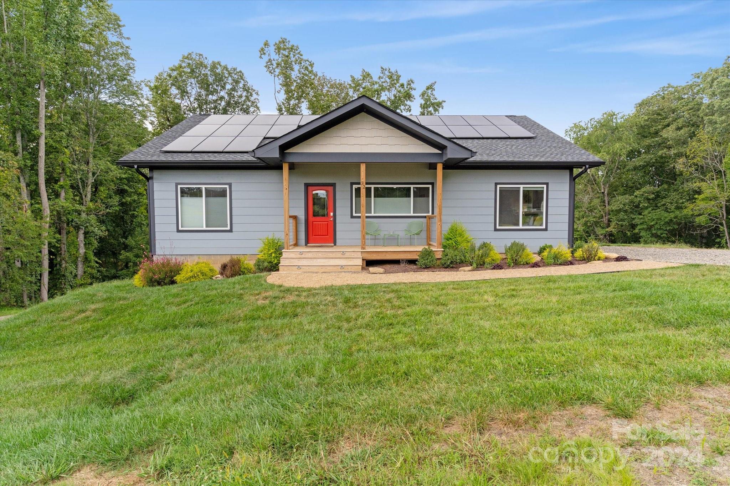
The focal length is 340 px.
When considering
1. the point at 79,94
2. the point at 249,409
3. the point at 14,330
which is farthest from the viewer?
the point at 79,94

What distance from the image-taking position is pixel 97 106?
15609 millimetres

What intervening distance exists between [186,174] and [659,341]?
36.3 feet

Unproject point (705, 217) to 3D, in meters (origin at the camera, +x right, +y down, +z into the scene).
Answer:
(18.39, -1.39, 18.23)

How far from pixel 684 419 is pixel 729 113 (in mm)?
23936

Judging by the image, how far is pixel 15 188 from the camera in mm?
13148

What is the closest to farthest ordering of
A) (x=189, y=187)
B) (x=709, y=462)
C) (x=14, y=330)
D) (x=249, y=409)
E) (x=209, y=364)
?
(x=709, y=462), (x=249, y=409), (x=209, y=364), (x=14, y=330), (x=189, y=187)

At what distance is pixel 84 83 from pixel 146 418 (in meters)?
18.8

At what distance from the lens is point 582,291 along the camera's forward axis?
5.55 metres

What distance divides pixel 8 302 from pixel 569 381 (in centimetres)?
2015

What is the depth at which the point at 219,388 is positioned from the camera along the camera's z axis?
295cm

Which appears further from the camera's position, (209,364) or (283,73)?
(283,73)

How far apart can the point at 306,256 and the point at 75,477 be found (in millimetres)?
6910

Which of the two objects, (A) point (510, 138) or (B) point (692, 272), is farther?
(A) point (510, 138)

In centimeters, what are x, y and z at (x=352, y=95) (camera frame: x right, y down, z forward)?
(-85, -992, 2264)

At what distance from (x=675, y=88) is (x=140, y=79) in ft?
102

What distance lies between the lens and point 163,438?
2.21m

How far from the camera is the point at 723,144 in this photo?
17797 millimetres

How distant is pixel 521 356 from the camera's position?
10.3ft

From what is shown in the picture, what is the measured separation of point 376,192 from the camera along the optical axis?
34.7 feet

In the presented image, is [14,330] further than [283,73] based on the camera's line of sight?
No

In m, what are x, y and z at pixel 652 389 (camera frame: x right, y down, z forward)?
(2.02, 1.03, 2.37)

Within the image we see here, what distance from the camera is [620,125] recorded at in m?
22.7
